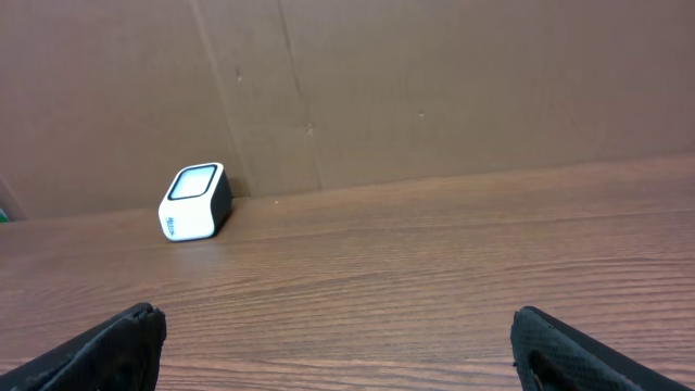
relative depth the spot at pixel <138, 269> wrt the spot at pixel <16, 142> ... -9.5 inches.
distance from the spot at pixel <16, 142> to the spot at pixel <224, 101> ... 20.4 inches.
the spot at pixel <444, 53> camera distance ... 21.1 inches.
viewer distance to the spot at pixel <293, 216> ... 23.0 inches.
